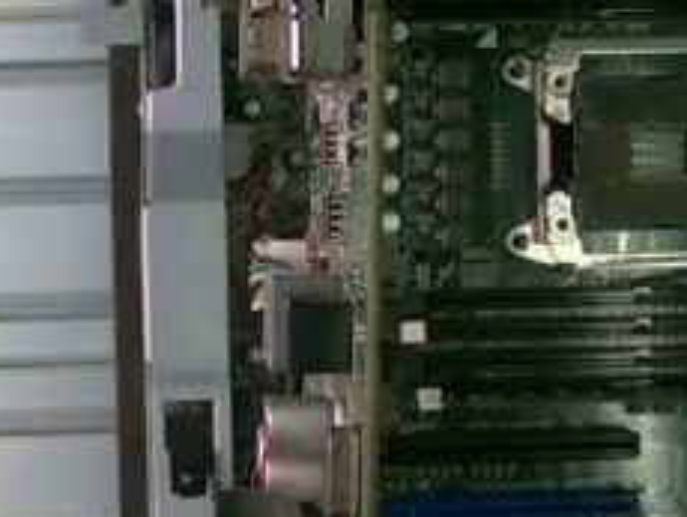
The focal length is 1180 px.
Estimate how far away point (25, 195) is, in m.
0.402
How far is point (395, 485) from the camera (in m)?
0.389
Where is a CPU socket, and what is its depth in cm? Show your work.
Location: (658, 129)
Edges: (648, 43), (648, 267)
Span in pixels = 267 − 43 = 224 px
Real span ≈ 7.4 cm
Distance = focal length × real span / span in pixels = 1180 × 7.4 / 224 = 39.0 cm
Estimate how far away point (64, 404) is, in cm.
40.5
